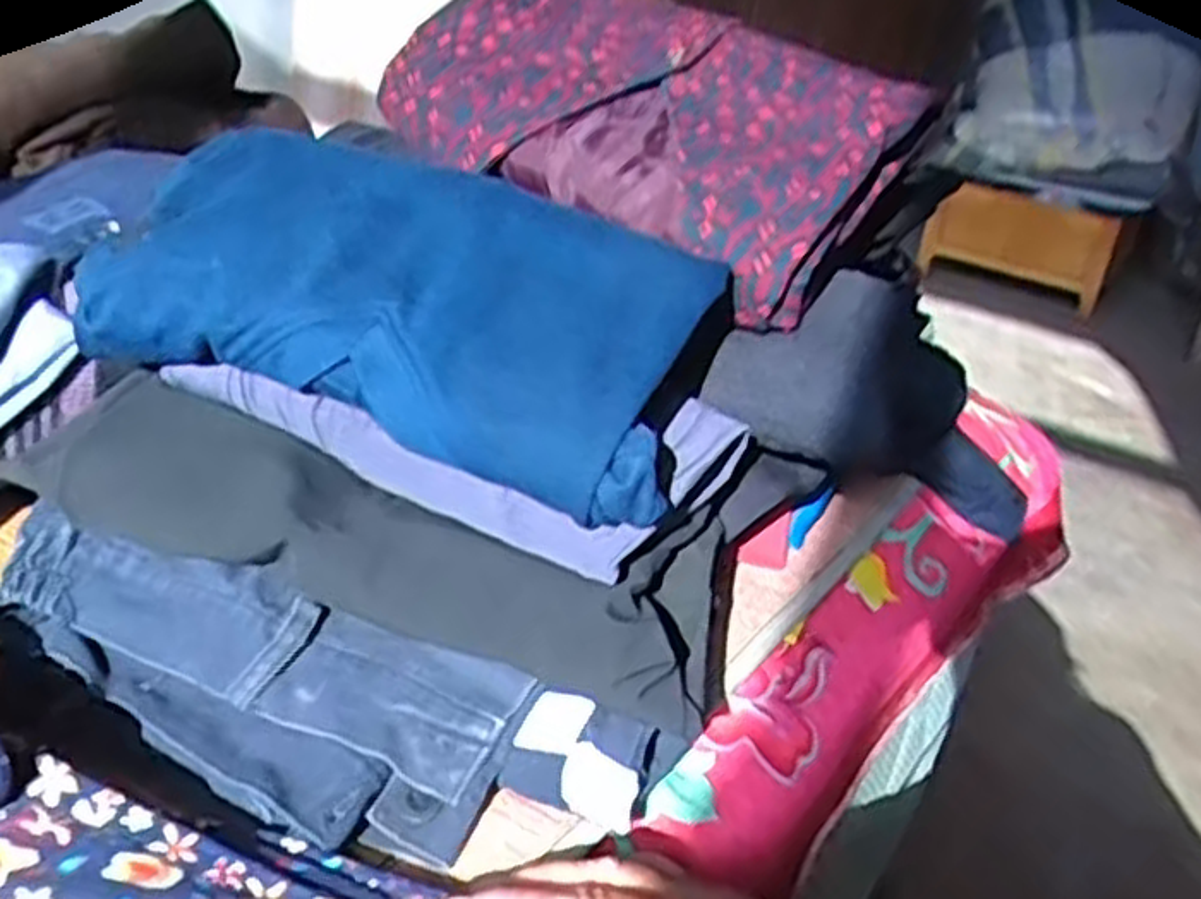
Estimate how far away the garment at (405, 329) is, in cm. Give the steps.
Endpoints: (74, 286), (664, 491)
Physical size: about 27.4 cm
Size in the image = sqrt((664 - 74)^2 + (491 - 286)^2) = 625 px
Focal length: about 1130 px
Distance = focal length * physical size / size in the image = 1130 * 27.4 / 625 = 49.5 cm
